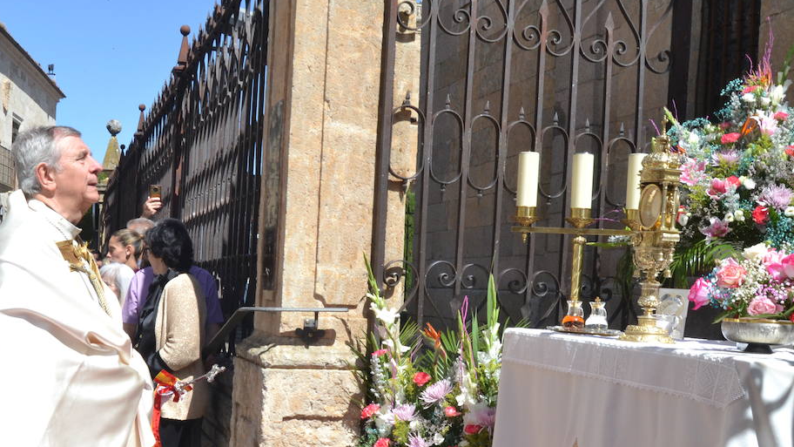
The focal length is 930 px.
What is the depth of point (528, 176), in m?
3.848
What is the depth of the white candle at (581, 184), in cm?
370.5
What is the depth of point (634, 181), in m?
3.781
